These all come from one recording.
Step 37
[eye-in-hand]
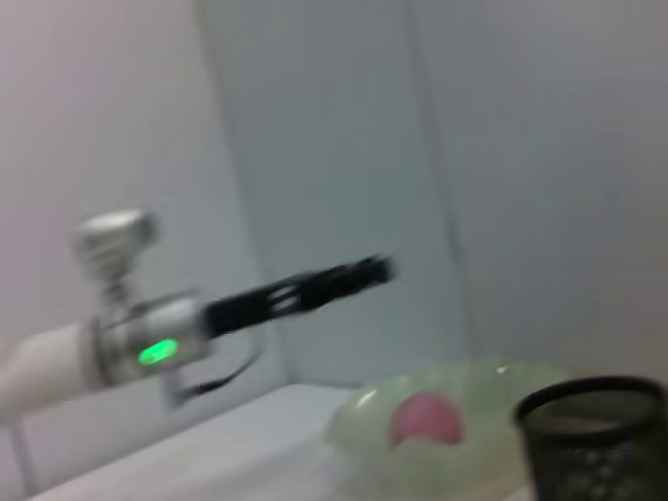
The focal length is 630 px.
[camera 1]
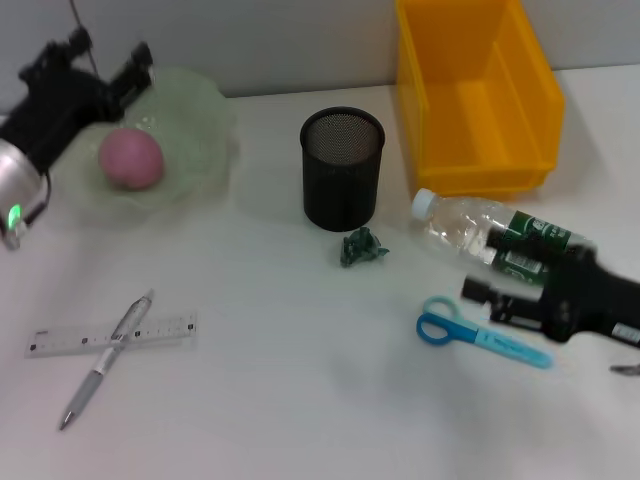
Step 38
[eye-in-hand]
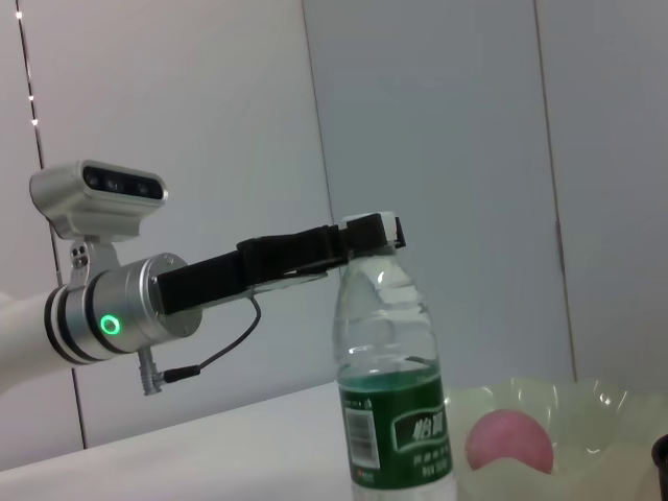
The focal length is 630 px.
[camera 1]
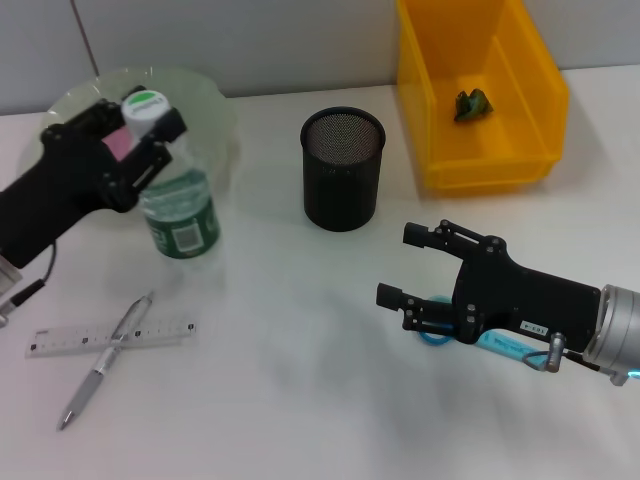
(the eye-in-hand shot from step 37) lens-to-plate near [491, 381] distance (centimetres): 65.3
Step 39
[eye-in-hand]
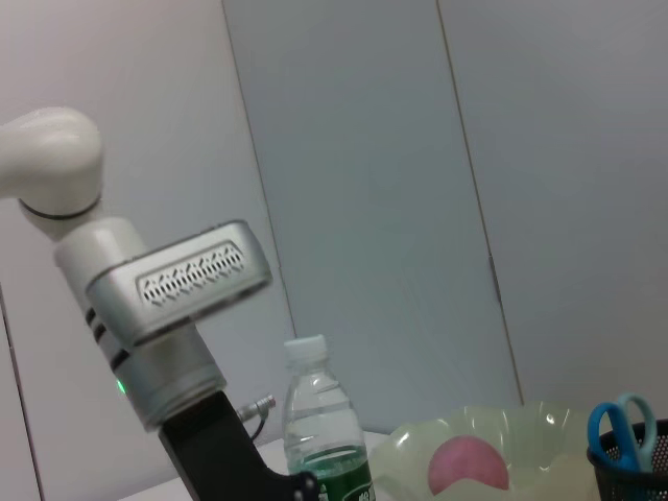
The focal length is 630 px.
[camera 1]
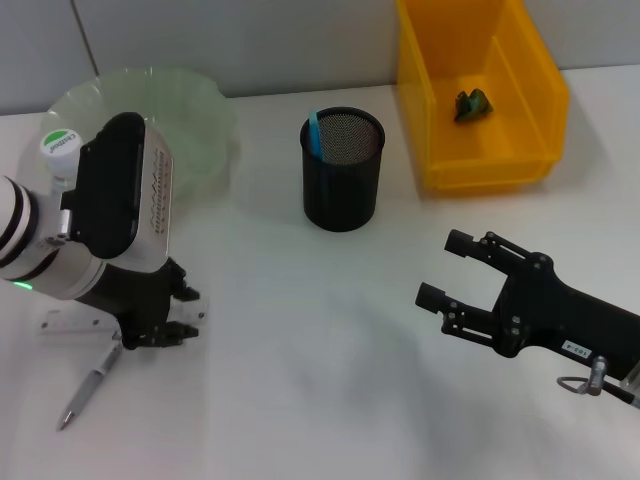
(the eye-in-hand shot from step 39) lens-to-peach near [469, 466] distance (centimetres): 52.5
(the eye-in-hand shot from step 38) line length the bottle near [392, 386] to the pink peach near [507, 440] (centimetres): 20.2
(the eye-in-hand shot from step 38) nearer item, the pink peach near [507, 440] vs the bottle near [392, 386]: bottle
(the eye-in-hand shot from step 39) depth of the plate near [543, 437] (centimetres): 61.1
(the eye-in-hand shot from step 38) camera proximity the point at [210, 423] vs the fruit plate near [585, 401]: fruit plate near [585, 401]
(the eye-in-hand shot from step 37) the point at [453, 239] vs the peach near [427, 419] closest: peach near [427, 419]
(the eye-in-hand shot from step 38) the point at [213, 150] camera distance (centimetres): 87.5
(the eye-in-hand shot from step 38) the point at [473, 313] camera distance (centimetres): 72.7
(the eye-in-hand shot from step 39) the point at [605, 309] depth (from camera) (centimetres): 57.1
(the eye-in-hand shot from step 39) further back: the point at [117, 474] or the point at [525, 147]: point at [117, 474]
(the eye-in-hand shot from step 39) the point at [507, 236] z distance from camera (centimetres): 64.1
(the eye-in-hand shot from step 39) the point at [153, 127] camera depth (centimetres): 90.8
